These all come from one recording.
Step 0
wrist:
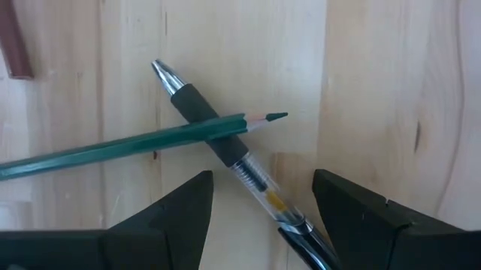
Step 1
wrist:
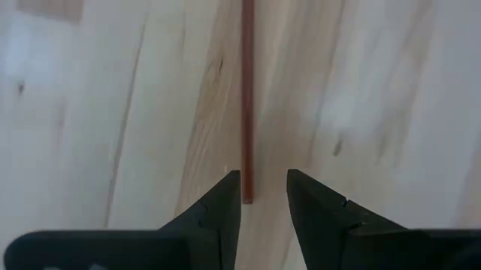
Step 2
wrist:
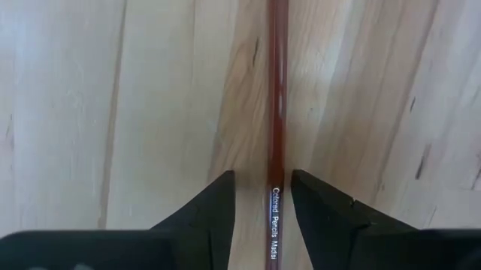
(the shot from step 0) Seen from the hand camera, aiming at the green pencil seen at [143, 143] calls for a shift up.
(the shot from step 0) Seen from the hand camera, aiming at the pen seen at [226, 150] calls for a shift up.
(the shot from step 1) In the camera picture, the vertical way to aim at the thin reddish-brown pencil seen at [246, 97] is up.
